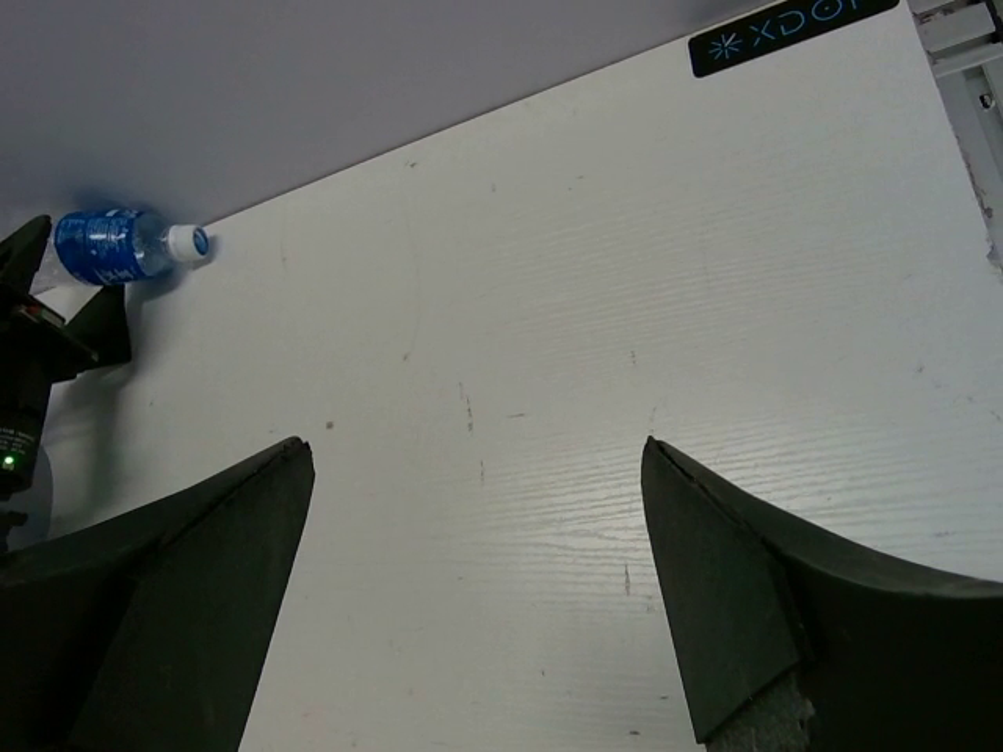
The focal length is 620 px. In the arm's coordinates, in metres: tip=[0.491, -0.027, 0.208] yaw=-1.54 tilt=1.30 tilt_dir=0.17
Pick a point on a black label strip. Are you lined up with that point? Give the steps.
Black label strip: pixel (792, 32)
Where the gripper would land if lowered straight down: (658, 543)
Gap right in the picture ~ 0.108 m
Gap up in the picture ~ 0.286 m
Picture right, in the arm's axes = (cos(yaw), sin(yaw)) = (cos(-1.54), sin(-1.54)) = (0.031, -1.000)
Picture up, in the arm's axes = (-sin(yaw), cos(yaw)) = (1.000, 0.031)
Move = gap right * picture right + gap up * picture up = 0.108 * (0.031, -1.000) + 0.286 * (1.000, 0.031) = (0.289, -0.099) m
Target = tip + move = (0.491, -0.027) + (0.289, -0.099) = (0.780, -0.126) m
Distance to move = sqrt(0.289**2 + (-0.099)**2) = 0.305 m
Lined up (within 0.02 m)? 0.305 >= 0.02, so no
